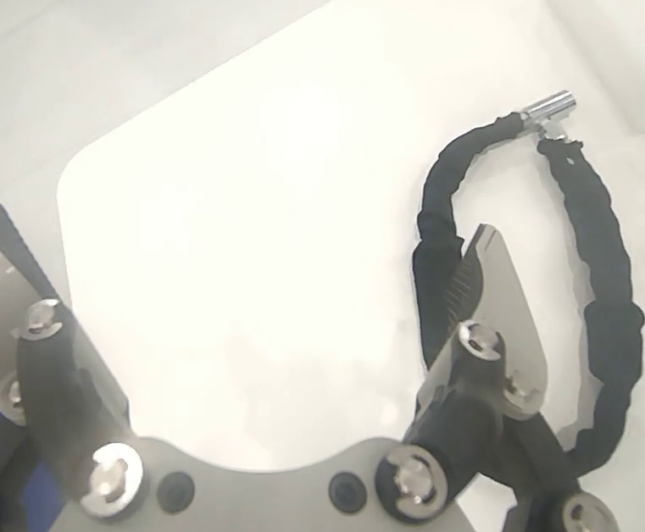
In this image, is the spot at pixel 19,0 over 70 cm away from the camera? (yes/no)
Yes

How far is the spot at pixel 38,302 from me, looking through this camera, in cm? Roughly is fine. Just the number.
8

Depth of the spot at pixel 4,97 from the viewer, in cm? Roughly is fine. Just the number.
149

